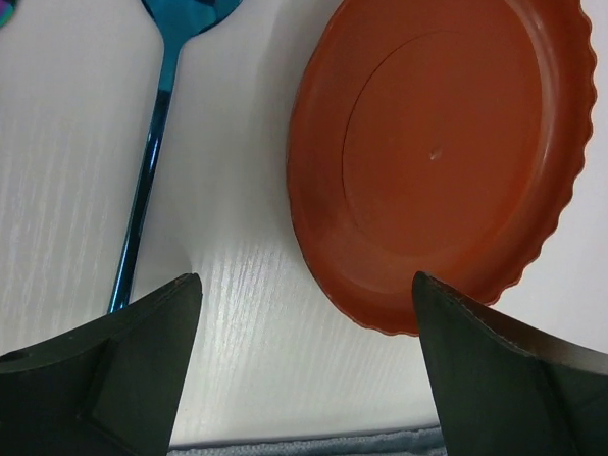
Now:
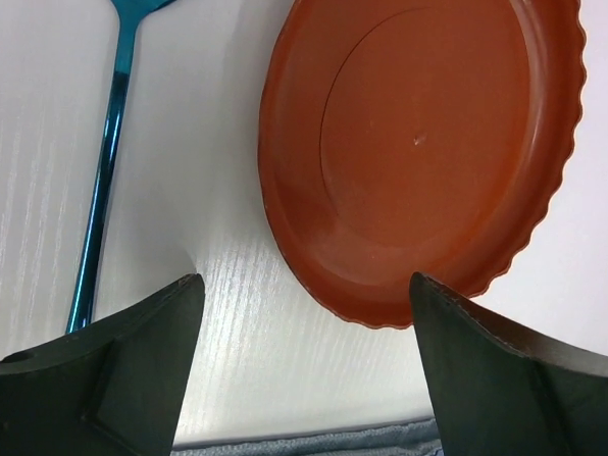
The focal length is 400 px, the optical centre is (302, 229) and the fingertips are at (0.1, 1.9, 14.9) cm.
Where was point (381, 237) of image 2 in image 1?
[397, 247]
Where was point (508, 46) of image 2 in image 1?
[522, 67]
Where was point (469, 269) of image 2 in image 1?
[480, 280]
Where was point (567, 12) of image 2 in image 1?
[579, 36]
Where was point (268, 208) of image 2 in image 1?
[294, 218]
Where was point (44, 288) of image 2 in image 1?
[84, 290]
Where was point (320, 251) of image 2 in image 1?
[339, 259]
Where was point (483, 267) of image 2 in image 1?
[493, 278]
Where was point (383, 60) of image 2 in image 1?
[403, 80]
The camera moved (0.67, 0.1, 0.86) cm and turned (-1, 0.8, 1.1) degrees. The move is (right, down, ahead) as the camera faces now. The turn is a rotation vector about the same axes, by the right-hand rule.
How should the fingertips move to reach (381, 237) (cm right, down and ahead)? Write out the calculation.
In image 1: (397, 247)
Lens distortion: small
Without the rotation = (397, 247) rotated by (1, -0.8, -1.1) degrees = (391, 238)
Disparity in x = 391 − 381 = 10 px
Pixels from centre = 391 − 302 = 89 px
Depth = (focal length × move right − pixels from centre × move ahead) ÷ disparity = (400 × 0.67 − 89 × 0.86) ÷ 10 = (268 − 76.54) ÷ 10 = 191.46 ÷ 10 = 19.1 cm
Right of the camera = (x − centre x) × depth ÷ focal length = (381 − 302) × 19.1 ÷ 400 = 3.8 cm
Down from the camera = (y − centre y) × depth ÷ focal length = (237 − 229) × 19.1 ÷ 400 = 0.4 cm
Offset = (right, down, depth) − fingertips = (3.8, 0.4, 19.1) − (0.1, 1.9, 14.9) = (3.7, -1.5, 4.2) cm
Between the fingers? no
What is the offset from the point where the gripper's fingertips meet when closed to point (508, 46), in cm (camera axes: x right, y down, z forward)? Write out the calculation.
In image 1: (522, 67)
Lens distortion: small
Without the rotation = (522, 67) rotated by (1, -0.8, -1.1) degrees = (513, 56)
Disparity in y = 56 − 46 = 10 px
Pixels from centre = 56 − 229 = -173 px
Depth = (focal length × move down − pixels from centre × move ahead) ÷ disparity = (400 × 0.1 − (-173) × 0.86) ÷ 10 = (40 − (-148.78)) ÷ 10 = 188.78 ÷ 10 = 18.9 cm
Right of the camera ≈ 9.9 cm
Down from the camera ≈ -8.8 cm
Offset = (right, down, depth) − fingertips = (9.9, -8.8, 18.9) − (0.1, 1.9, 14.9) = (9.8, -10.7, 4.0) cm
Between the fingers? no
